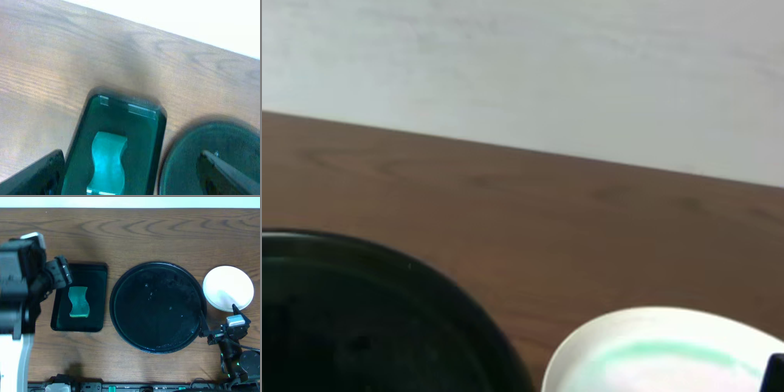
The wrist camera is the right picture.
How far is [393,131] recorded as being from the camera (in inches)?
25.08

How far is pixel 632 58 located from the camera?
55.8cm

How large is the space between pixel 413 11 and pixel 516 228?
0.927 feet

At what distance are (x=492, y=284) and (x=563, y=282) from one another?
0.06 metres

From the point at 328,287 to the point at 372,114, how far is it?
1.066 feet

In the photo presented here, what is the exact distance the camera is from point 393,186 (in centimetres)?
51.0

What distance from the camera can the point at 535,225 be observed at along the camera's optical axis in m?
0.47

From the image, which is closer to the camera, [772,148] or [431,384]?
[431,384]

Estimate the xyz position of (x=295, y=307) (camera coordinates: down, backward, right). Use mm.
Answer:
(77, -338, -158)

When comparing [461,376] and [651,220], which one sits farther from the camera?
[651,220]

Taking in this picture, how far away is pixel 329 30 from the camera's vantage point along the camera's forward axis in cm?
59.1

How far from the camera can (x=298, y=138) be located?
1.937 ft

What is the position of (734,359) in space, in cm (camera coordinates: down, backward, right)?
(10.6, -32.3, 13.6)

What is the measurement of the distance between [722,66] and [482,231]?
0.32 metres

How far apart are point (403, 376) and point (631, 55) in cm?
41.5

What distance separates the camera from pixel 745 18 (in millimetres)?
525

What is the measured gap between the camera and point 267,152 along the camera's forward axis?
1.802ft

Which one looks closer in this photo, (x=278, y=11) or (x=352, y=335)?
(x=352, y=335)

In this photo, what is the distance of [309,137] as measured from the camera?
59.8cm

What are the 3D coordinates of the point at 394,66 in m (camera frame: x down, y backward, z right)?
(-0.154, -0.598, -0.153)

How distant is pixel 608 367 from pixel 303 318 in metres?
0.20
